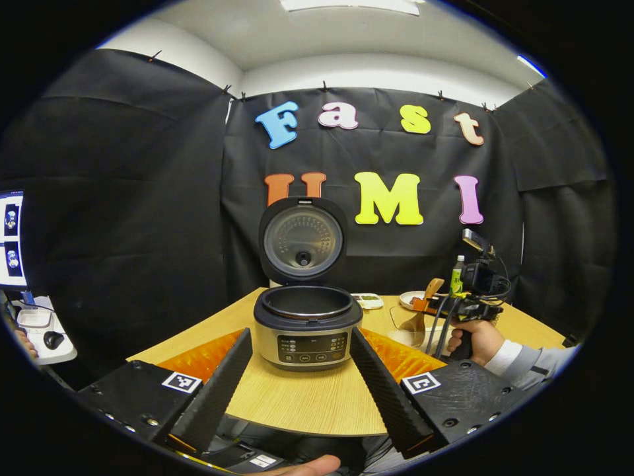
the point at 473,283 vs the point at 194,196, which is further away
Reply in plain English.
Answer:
The point at 194,196 is more distant.
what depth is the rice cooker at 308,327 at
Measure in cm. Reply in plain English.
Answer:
Roughly 33.0 centimeters.
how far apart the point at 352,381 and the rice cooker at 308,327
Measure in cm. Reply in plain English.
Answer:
Roughly 16.7 centimeters.
